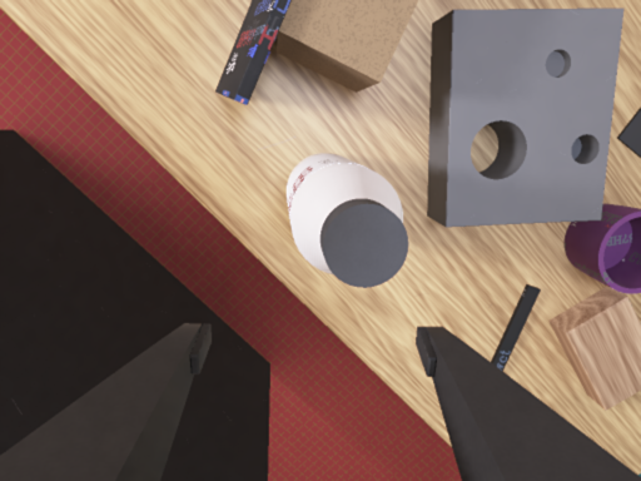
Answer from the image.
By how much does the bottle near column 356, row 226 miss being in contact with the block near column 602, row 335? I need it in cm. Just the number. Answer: 15.9
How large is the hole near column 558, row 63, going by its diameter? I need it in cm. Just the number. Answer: 1.5
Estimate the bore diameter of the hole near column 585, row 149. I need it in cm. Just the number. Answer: 1.7
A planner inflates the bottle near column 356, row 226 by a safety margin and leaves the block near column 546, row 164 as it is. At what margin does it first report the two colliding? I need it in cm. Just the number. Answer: 4.2
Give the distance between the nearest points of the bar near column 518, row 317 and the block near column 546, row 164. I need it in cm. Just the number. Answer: 5.1
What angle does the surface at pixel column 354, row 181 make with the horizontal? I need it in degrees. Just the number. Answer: 68
